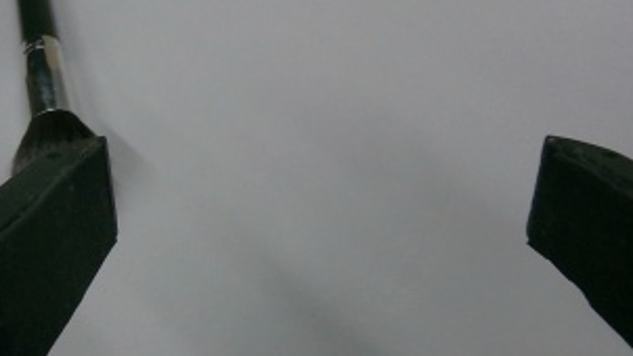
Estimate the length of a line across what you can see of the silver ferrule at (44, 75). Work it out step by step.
Physical size ~ 1.5 cm
Edge pixels: (25, 78), (60, 73)
Size in the image = sqrt((60 - 25)**2 + (78 - 73)**2) = 35 px
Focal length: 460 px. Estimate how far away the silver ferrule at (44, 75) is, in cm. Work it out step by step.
Depth = focal length * physical size / size in the image = 460 * 1.5 / 35 = 19.7 cm
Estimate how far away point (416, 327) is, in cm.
15.8
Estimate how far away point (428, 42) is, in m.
0.259
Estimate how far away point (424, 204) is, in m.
0.191
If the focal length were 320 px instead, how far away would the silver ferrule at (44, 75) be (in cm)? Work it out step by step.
Depth = focal length * physical size / size in the image = 320 * 1.5 / 35 = 13.7 cm
